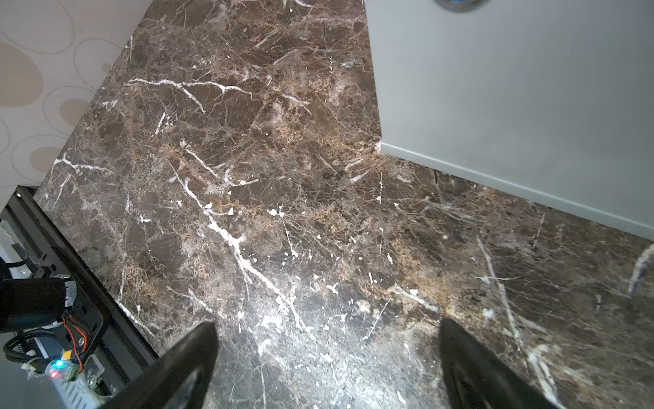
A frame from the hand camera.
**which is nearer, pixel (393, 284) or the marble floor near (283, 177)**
Pixel (393, 284).

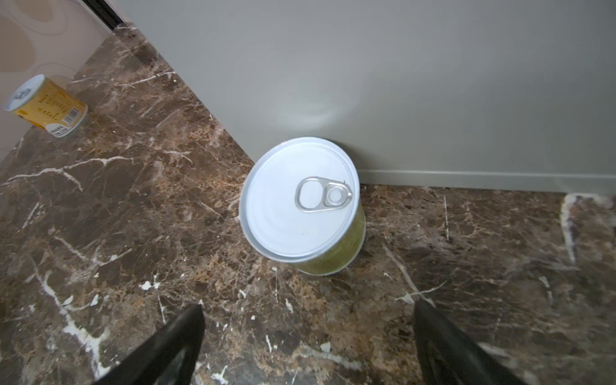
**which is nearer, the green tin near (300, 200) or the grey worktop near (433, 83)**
The grey worktop.

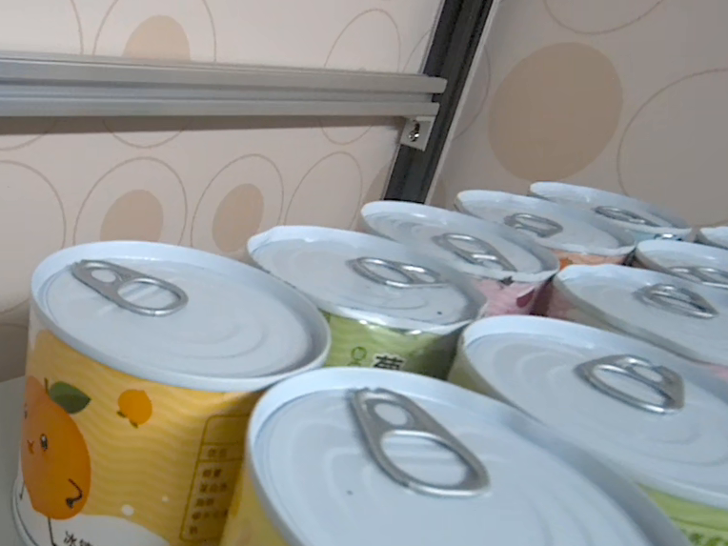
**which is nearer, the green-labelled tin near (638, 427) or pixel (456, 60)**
The green-labelled tin near (638, 427).

